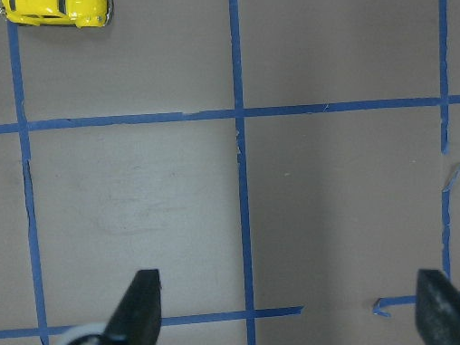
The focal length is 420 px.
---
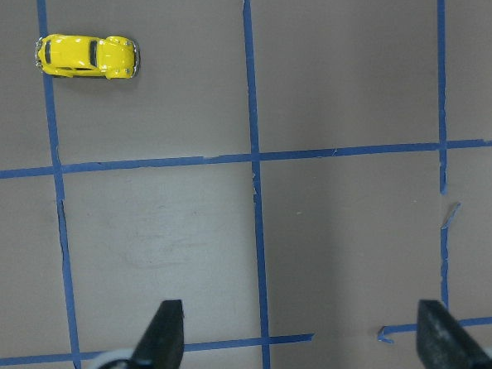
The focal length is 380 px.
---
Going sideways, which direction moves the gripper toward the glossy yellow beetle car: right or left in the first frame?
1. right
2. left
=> 2.
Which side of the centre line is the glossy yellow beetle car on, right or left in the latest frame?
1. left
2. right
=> 1.
